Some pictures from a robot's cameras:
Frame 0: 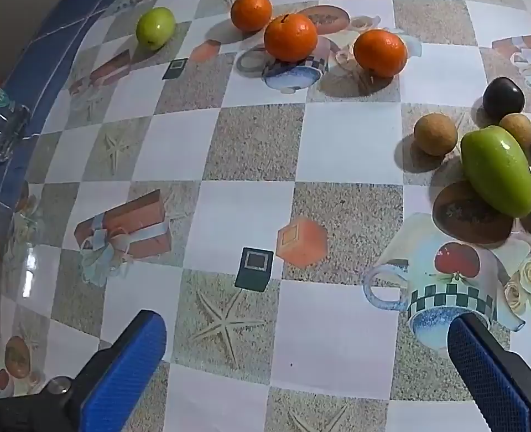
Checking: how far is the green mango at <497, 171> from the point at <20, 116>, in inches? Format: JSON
{"answer_in": 20.5}
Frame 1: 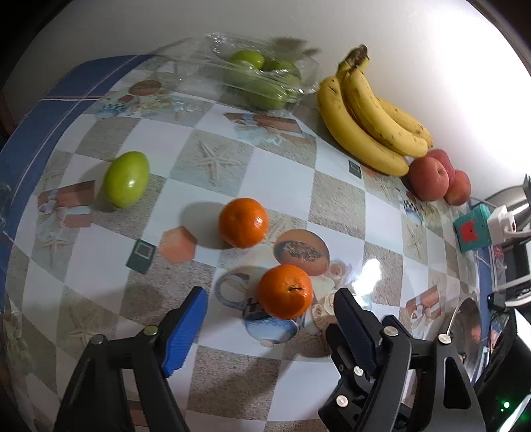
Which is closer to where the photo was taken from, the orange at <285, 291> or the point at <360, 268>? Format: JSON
{"answer": "orange at <285, 291>"}
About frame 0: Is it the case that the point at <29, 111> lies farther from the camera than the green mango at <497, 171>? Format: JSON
{"answer": true}
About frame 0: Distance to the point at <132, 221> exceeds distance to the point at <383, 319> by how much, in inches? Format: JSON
{"answer_in": 2.9}
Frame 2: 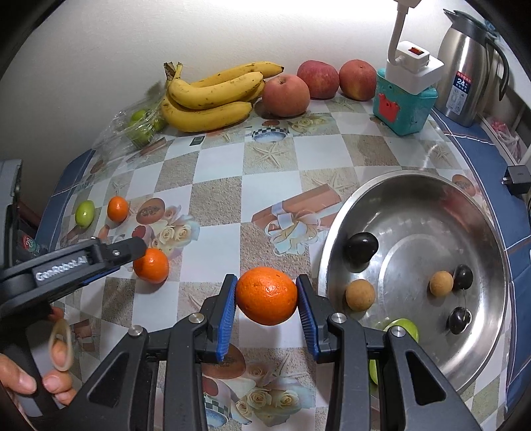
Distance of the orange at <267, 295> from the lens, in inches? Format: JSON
{"answer_in": 3.9}
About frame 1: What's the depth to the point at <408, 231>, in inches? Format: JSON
{"answer_in": 8.8}
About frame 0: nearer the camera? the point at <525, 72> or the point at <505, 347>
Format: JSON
{"answer": "point at <505, 347>"}
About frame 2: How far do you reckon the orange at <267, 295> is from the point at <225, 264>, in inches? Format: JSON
{"answer_in": 4.0}
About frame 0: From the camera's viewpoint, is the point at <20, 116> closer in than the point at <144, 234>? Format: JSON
{"answer": false}
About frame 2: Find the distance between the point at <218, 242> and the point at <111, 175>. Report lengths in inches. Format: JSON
{"answer_in": 11.5}
